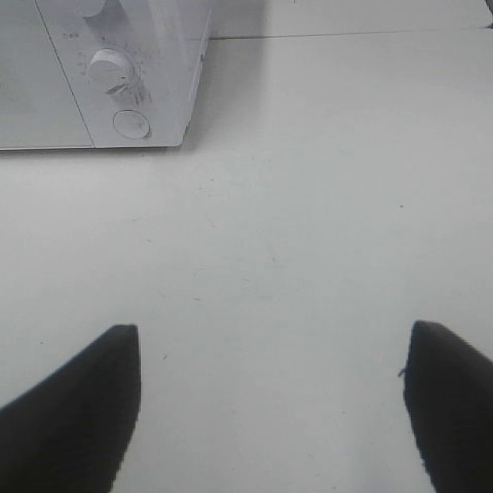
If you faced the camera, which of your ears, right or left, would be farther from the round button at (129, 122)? Left
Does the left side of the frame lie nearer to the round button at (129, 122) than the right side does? Yes
